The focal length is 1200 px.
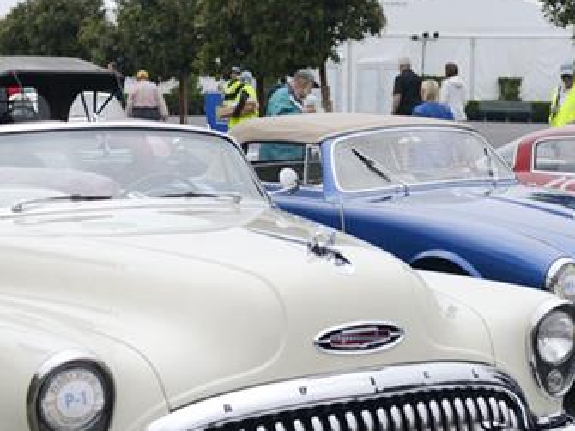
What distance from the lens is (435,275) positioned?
446 cm

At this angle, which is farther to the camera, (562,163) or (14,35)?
(14,35)

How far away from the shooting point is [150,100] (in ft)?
56.8

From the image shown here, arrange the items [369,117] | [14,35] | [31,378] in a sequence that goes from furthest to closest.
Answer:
[14,35]
[369,117]
[31,378]

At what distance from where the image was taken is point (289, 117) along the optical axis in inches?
316

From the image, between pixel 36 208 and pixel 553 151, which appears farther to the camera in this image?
pixel 553 151

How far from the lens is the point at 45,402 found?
2957 millimetres

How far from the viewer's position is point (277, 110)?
13.6 meters

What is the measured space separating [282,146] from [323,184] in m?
0.64

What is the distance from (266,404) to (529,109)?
35.4 metres

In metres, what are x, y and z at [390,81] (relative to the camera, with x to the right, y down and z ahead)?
(3.09, -4.02, 35.95)

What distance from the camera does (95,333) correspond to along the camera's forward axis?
3.23 metres

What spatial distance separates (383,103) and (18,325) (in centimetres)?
3316

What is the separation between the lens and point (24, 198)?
442 cm

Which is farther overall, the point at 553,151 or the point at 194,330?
the point at 553,151

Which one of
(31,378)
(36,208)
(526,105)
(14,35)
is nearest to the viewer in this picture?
(31,378)

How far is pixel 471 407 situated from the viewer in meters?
3.42

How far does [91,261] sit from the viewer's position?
143 inches

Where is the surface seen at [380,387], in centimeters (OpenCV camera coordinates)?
(25, 47, 324)

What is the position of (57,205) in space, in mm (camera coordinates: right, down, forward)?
(-841, -38, 4372)

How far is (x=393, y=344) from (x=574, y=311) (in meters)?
0.84

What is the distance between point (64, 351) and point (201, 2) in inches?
1093

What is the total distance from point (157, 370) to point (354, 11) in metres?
23.9
